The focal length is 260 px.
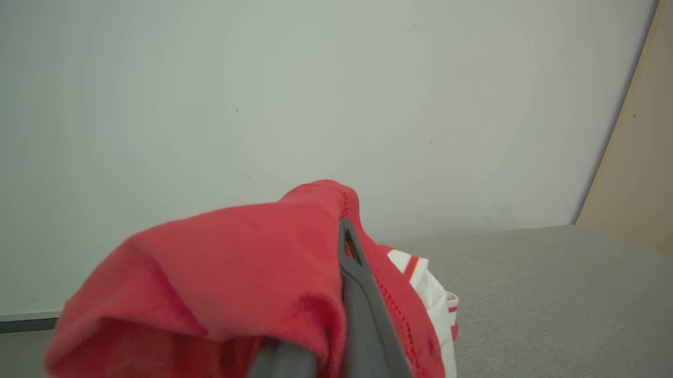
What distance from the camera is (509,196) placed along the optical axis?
901mm

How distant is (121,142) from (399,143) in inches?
26.79

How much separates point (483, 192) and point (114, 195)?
1061 mm

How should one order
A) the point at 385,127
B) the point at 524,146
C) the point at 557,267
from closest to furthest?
the point at 557,267
the point at 385,127
the point at 524,146

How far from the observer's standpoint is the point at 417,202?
2.671 feet

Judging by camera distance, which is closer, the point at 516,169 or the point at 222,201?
the point at 222,201

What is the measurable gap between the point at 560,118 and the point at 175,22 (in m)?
1.137

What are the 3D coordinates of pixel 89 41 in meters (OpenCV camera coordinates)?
(-0.493, -0.340, 0.482)

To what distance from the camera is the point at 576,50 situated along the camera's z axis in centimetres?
73.8

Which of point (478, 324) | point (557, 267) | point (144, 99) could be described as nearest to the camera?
point (478, 324)

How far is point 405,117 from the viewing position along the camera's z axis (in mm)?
704

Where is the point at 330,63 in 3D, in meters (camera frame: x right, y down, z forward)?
(-0.012, -0.353, 0.612)

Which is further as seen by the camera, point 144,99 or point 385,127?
point 385,127

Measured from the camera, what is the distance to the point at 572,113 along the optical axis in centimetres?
83.3

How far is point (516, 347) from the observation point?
0.286 metres

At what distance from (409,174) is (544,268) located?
16.52 inches

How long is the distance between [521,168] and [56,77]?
1280 mm

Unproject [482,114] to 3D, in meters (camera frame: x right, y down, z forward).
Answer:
(0.440, -0.286, 0.754)

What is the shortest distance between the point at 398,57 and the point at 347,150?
0.875ft

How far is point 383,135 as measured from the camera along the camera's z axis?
0.708m

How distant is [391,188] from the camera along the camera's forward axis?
77.2cm

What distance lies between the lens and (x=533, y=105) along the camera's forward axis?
0.784 m
